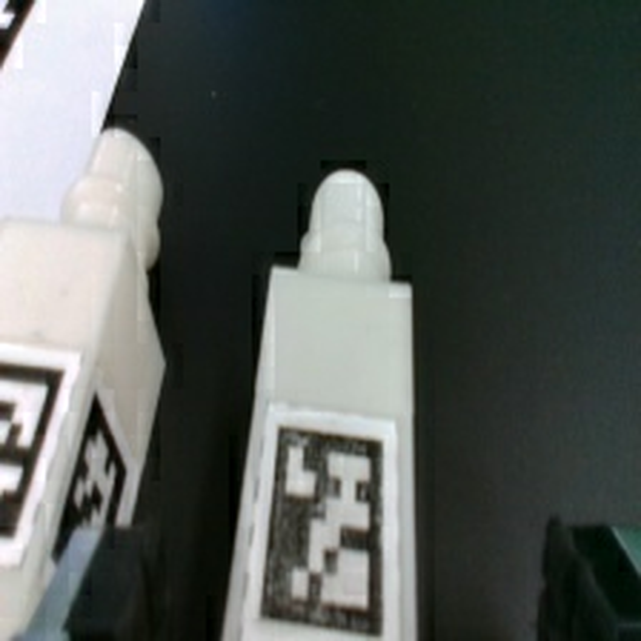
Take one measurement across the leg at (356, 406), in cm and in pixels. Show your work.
Physical span ≈ 3.0 cm
Edge pixels: (256, 406), (413, 406)
Span in pixels = 413 − 256 = 157 px
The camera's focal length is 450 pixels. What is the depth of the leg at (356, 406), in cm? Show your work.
Depth = focal length × physical span ÷ span in pixels = 450 × 3.0 ÷ 157 = 8.6 cm
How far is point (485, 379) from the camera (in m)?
0.123
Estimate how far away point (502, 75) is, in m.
0.173
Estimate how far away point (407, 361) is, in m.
0.090
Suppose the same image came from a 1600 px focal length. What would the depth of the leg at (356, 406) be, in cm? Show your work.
Depth = focal length × physical span ÷ span in pixels = 1600 × 3.0 ÷ 157 = 30.6 cm
